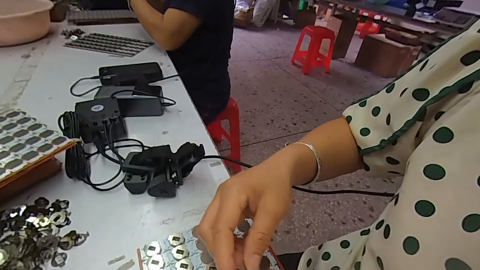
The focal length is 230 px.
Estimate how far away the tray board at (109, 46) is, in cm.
87.3
